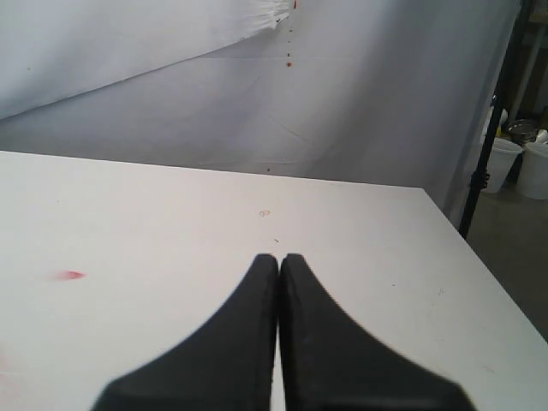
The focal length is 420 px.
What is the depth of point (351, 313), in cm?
42.6
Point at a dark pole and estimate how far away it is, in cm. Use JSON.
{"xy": [478, 181], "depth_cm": 97.2}
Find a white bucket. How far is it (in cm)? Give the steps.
Position in the image: (532, 186)
Endpoints: (532, 143), (532, 198)
Size in pixels = 198 - 143 = 55 px
Actual size ~ 33.5 cm
Depth = focal length * actual size / size in pixels = 420 * 33.5 / 55 = 255.8 cm
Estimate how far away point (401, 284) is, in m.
0.479
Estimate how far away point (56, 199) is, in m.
0.559
